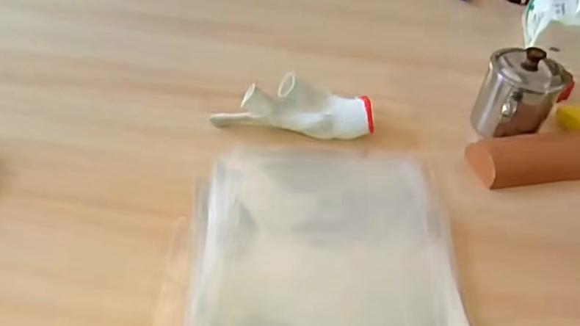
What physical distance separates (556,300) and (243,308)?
31.5cm

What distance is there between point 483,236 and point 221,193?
28.2 cm

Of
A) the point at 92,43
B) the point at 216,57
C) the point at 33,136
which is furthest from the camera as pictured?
the point at 216,57

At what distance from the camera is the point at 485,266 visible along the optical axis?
0.507m

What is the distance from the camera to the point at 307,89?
2.058 ft

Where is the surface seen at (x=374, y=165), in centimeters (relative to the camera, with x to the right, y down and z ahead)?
(9.9, 0.3, 59.4)

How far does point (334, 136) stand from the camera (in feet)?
1.987

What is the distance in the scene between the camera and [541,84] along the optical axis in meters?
0.601

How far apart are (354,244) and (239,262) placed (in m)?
0.117

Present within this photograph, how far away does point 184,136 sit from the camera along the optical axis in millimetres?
611

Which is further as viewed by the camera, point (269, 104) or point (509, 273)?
point (269, 104)

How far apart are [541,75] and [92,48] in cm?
62.6

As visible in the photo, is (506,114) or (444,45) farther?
(444,45)

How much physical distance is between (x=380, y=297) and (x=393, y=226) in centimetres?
8.3

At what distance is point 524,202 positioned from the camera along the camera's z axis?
57.4 centimetres

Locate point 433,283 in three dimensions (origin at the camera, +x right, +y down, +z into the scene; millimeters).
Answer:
(134, 112, 472)

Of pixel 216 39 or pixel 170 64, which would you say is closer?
pixel 170 64

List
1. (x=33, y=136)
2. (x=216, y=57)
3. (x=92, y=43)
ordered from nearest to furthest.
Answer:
1. (x=33, y=136)
2. (x=92, y=43)
3. (x=216, y=57)

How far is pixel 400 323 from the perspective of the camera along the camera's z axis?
17.48 inches

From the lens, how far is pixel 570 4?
75.4cm

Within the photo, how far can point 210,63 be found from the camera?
0.847 meters

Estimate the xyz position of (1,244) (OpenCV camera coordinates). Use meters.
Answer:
(-0.260, 0.073, 0.454)

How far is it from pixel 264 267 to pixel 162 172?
0.542ft
